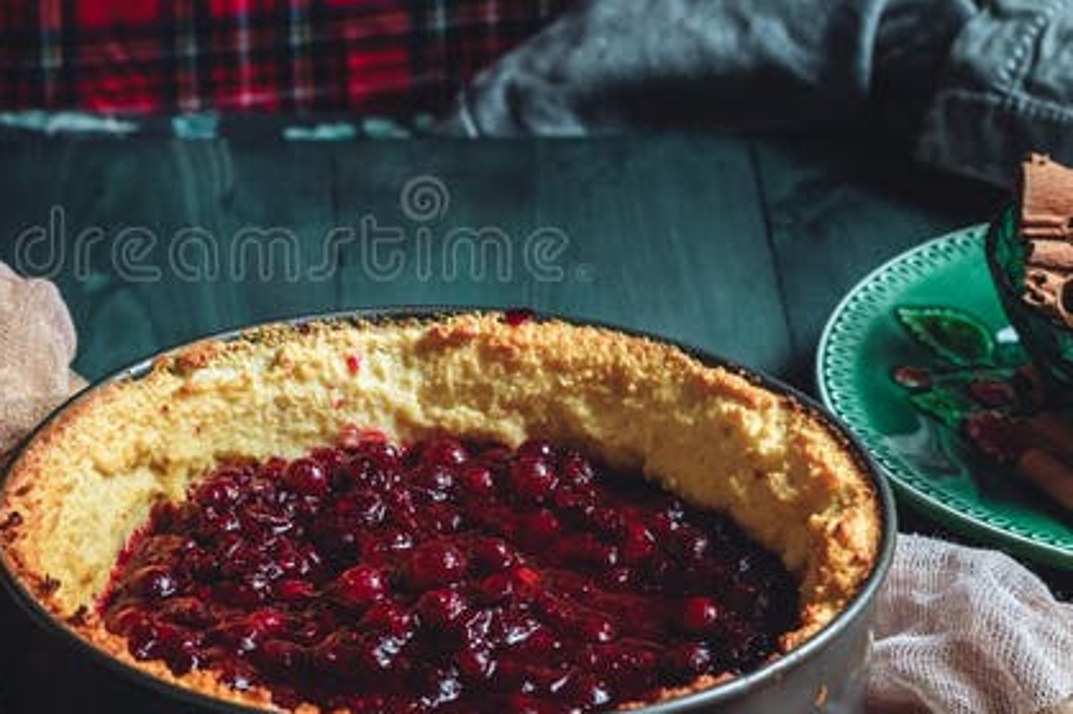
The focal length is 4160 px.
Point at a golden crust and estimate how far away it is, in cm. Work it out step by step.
Pixel: (426, 397)
Opposite edges: (11, 467), (841, 436)
Apparent size = sqrt((841 - 11)**2 + (467 - 436)**2) = 831 px
Real size ~ 21.5 cm
Depth = focal length * real size / apparent size = 4160 * 21.5 / 831 = 107.6 cm
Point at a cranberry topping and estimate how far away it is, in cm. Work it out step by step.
Pixel: (444, 584)
Opposite edges: (116, 574), (792, 595)
Apparent size = sqrt((792 - 116)**2 + (595 - 574)**2) = 676 px
Real size ~ 16.7 cm
Depth = focal length * real size / apparent size = 4160 * 16.7 / 676 = 102.8 cm
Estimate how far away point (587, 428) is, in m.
1.089
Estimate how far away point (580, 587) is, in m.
1.030
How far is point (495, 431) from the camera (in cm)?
109.6
